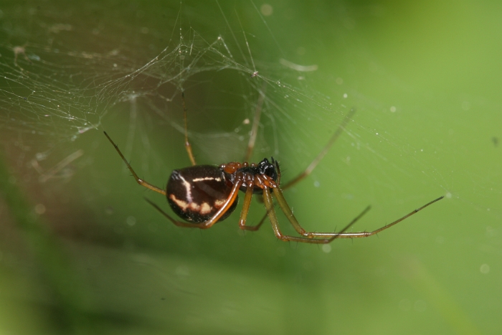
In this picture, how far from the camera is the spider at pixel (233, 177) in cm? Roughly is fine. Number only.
3
